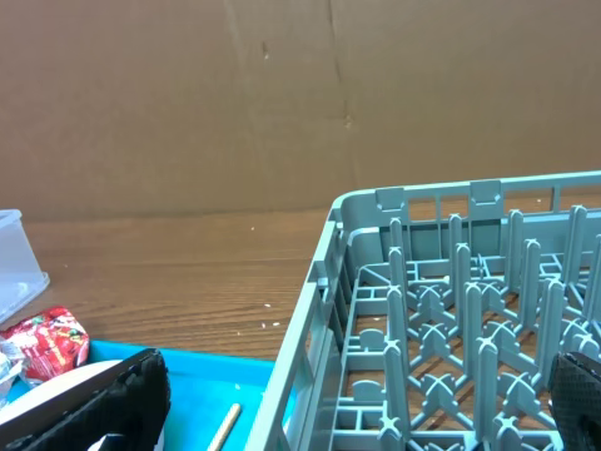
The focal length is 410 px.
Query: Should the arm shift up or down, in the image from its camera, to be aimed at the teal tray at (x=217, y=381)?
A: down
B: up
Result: A
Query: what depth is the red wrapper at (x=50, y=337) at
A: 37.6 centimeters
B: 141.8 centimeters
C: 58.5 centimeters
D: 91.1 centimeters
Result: A
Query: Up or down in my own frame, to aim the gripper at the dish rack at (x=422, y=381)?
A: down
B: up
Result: A
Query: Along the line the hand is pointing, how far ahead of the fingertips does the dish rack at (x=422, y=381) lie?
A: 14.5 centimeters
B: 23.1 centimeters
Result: A
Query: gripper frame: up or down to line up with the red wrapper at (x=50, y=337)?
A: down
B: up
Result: A
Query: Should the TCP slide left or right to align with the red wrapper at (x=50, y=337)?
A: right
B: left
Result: B
